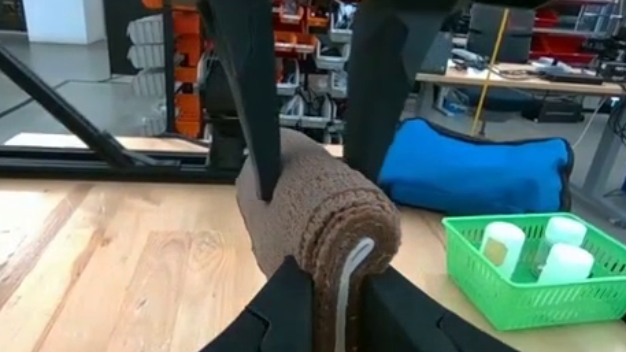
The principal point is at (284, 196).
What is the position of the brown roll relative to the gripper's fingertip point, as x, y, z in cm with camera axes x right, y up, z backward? [-0.1, 1.3, 1.4]
